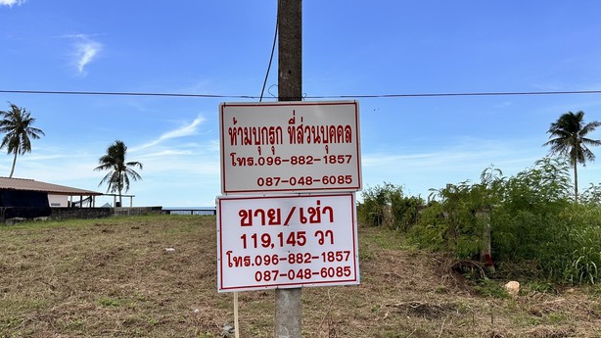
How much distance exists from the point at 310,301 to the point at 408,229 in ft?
24.8

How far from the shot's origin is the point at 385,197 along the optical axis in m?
15.1

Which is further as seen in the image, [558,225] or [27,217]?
[27,217]

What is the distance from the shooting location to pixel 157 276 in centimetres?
697

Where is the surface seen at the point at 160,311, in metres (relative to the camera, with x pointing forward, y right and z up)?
(5.12, -1.75, -1.77)

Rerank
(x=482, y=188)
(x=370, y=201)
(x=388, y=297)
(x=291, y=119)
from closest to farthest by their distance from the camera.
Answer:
(x=291, y=119) → (x=388, y=297) → (x=482, y=188) → (x=370, y=201)

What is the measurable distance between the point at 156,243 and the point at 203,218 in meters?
10.3

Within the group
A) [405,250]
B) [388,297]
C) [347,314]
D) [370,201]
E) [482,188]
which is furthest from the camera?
[370,201]

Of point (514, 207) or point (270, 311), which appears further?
point (514, 207)

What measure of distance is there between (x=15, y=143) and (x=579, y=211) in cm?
4349

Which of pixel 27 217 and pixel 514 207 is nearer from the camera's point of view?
pixel 514 207

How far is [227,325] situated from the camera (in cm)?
448

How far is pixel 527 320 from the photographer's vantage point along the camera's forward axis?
15.5 ft

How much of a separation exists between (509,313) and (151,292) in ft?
16.0

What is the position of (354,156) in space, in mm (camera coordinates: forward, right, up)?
(2556, 339, 79)

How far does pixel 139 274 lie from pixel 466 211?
225 inches

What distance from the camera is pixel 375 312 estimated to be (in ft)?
16.5

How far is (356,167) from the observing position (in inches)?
100

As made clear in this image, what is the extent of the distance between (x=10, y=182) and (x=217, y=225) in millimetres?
32462

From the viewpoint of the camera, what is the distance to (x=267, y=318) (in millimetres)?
4798

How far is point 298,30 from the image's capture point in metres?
2.73

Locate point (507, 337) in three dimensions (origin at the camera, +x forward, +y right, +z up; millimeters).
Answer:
(4087, 2079, -1690)

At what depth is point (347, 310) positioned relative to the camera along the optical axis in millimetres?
5144
